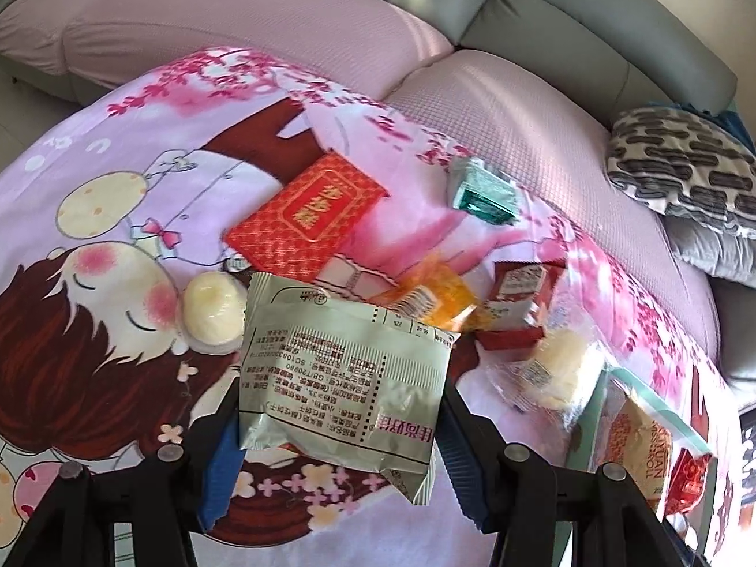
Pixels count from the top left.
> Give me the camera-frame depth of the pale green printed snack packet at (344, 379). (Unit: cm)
about 10.0 cm
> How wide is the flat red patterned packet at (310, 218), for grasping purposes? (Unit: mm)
about 55 mm
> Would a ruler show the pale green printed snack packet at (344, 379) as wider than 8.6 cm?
no
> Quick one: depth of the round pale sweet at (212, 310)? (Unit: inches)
about 6.6 in
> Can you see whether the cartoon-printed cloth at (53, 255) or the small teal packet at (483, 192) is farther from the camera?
the small teal packet
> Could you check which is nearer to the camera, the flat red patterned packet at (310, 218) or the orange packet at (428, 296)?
the orange packet
